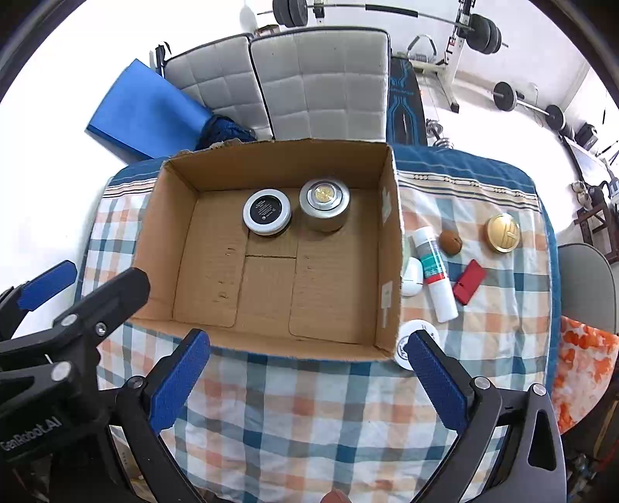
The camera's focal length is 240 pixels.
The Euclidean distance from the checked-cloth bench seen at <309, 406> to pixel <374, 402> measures 92 millimetres.
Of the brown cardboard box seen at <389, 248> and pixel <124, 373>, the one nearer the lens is the brown cardboard box seen at <389, 248>.
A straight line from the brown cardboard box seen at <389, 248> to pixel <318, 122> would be 644 millimetres long.
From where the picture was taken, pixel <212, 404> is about 312 millimetres away.
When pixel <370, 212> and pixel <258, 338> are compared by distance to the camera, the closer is pixel <258, 338>.
